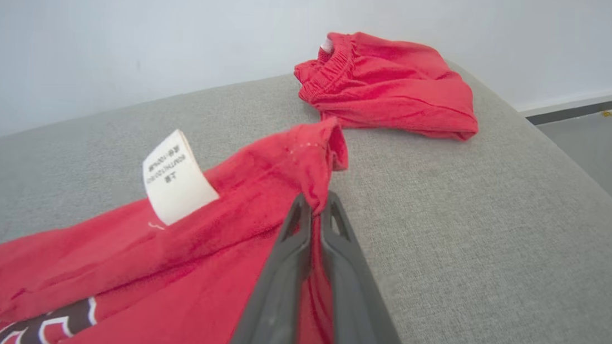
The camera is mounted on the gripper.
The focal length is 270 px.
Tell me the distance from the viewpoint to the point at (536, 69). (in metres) about 0.589 metres
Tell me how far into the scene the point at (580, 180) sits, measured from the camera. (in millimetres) about 198 millimetres
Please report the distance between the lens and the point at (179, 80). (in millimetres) about 533 millimetres
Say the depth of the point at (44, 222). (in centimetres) about 23.2 centimetres
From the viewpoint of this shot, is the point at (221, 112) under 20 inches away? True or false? true
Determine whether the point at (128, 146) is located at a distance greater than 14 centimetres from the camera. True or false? true
